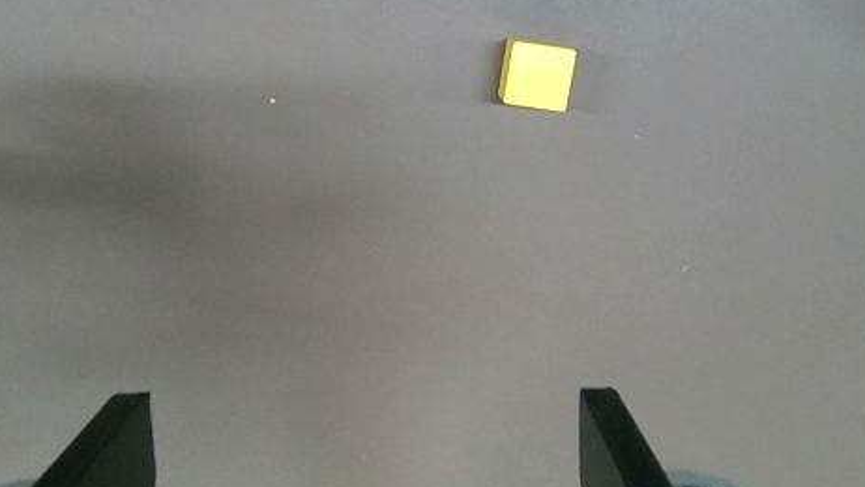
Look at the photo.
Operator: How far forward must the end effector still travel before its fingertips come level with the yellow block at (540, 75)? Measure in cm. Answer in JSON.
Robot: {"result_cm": 41.2}
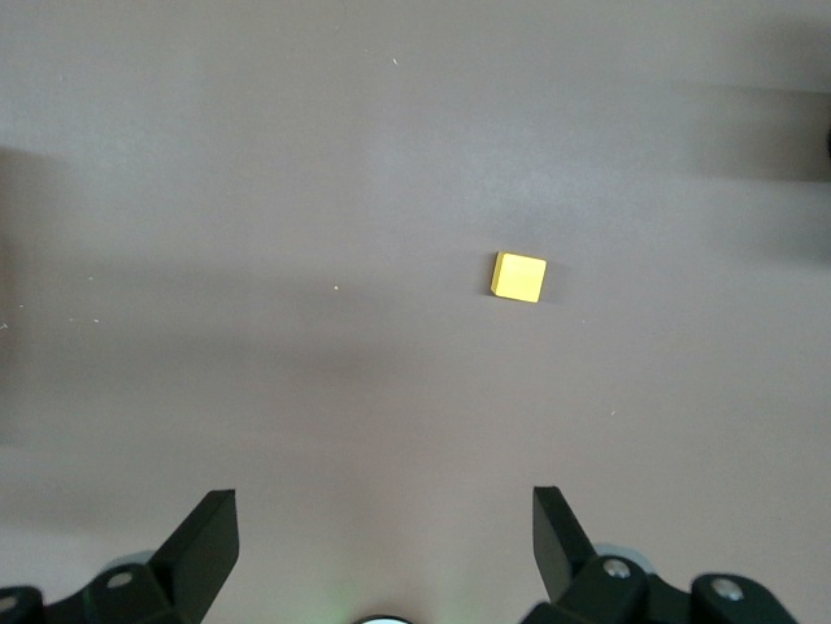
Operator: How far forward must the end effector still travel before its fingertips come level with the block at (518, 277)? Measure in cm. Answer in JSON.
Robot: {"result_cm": 42.1}
